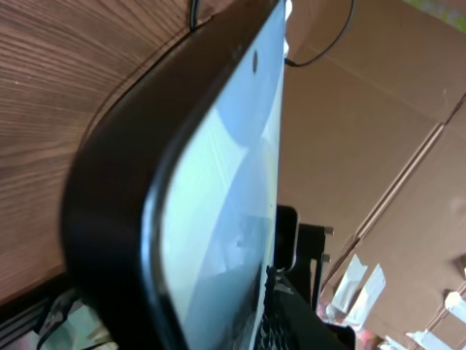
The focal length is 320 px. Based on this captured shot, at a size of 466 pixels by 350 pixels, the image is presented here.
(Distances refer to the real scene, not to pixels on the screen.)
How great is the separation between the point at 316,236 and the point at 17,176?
0.24m

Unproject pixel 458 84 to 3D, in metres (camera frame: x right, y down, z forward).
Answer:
(0.586, -0.234, 0.802)

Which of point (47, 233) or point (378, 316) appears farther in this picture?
point (378, 316)

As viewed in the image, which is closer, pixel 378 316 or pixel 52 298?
pixel 52 298

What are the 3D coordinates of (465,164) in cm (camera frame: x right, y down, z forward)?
(61.6, -2.7, 81.5)

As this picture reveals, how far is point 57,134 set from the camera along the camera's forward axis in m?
0.27

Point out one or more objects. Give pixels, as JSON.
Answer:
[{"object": "phone", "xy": [218, 195]}]

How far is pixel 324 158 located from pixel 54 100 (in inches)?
30.61

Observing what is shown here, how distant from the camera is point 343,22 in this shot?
2.835 feet

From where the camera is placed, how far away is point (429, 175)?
2.757 feet

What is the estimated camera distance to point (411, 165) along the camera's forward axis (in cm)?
84.9

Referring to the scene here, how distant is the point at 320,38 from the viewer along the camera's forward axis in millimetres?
884

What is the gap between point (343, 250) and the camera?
0.93 meters

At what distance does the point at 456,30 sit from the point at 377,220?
1.758 ft

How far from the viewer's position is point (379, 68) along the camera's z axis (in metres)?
0.85

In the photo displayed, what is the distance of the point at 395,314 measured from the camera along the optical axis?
906 millimetres

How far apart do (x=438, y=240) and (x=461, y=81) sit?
42.9cm

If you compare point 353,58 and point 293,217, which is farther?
point 353,58
